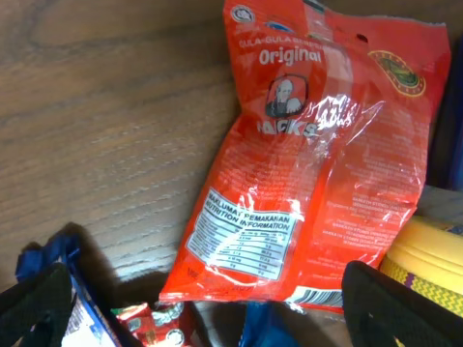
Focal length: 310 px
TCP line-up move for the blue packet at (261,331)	0.03 m to the right, 0.07 m down.
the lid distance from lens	0.12 m.
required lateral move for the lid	Right.
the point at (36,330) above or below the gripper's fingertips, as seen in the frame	Below.
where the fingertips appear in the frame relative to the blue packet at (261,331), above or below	Above.
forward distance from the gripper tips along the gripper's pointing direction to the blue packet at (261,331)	0.04 m.
